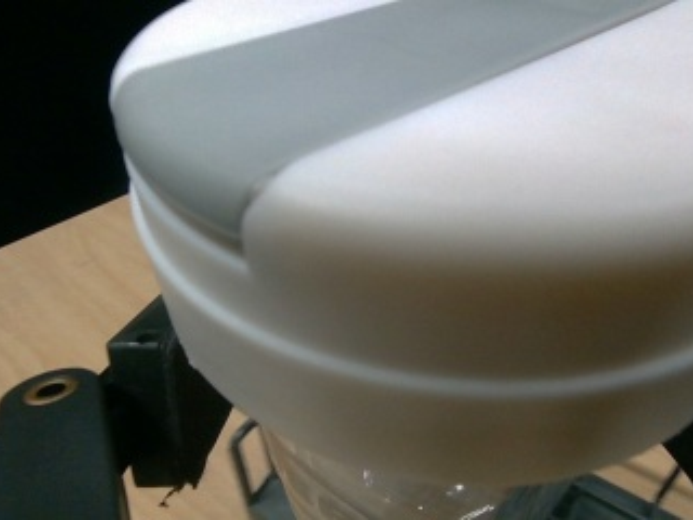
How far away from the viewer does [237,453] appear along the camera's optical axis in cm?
25.9

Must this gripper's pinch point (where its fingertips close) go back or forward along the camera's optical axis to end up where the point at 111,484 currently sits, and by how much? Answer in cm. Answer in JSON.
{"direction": "back", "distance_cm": 6.0}

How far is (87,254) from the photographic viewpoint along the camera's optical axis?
0.43 meters

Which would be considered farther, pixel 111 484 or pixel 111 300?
pixel 111 300

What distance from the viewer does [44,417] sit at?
0.201ft

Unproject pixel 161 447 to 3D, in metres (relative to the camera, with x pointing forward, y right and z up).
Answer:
(0.074, -0.028, -0.029)

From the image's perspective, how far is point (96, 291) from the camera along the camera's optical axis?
38.6 cm

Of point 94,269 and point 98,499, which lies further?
point 94,269

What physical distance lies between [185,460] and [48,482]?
0.02 metres

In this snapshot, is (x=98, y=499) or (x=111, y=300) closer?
(x=98, y=499)

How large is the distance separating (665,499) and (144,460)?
10.32 inches

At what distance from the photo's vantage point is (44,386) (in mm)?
67

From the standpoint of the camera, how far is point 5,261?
426mm

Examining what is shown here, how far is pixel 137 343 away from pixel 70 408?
12 millimetres

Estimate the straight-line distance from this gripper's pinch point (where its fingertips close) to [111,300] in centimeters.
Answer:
33.1

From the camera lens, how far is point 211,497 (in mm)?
243

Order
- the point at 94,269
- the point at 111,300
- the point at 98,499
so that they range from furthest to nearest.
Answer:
1. the point at 94,269
2. the point at 111,300
3. the point at 98,499

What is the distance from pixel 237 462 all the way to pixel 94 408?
21.2 centimetres

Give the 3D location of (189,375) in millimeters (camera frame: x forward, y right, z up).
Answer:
(75, -24, -18)

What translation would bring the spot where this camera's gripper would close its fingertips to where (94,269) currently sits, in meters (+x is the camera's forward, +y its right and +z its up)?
(0.298, -0.228, -0.002)

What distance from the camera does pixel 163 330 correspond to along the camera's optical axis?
0.238 feet

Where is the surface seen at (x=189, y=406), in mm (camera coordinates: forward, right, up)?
(75, -24, -23)

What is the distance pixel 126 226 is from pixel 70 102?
16.50 inches

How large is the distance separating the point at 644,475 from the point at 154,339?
0.882 ft

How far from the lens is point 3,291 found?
395mm

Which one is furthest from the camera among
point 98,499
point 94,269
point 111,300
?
point 94,269
